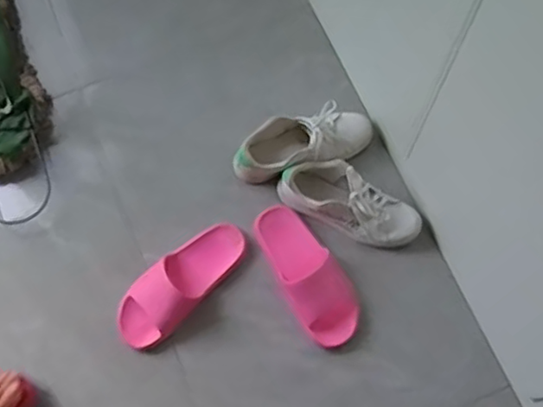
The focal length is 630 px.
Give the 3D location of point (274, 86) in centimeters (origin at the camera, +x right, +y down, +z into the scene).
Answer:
(0.6, -22.5, 121.7)

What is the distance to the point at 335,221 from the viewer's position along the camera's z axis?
1.083 meters

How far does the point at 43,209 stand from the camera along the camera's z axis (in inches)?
43.92

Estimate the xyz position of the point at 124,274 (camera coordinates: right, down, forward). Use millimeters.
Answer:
(-251, 121, 1095)

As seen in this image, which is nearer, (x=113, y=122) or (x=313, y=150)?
(x=313, y=150)

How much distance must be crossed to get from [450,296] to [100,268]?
0.595m

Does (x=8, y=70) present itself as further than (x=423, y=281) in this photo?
Yes

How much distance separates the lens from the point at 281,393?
40.63 inches

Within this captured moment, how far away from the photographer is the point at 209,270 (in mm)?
1066

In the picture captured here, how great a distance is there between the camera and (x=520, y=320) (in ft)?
3.394

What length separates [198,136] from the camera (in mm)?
1194

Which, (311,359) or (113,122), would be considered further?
(113,122)

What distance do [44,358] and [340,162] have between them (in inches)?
23.29

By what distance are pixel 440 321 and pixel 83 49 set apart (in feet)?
2.800

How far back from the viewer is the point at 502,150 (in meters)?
1.062

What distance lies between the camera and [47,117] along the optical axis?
3.925ft

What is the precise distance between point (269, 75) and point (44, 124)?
17.01 inches

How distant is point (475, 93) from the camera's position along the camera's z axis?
3.477 feet

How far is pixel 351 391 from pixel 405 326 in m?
0.139

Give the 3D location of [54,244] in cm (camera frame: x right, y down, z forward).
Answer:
(-37.4, 7.1, 110.0)

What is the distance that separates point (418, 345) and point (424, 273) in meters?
0.120
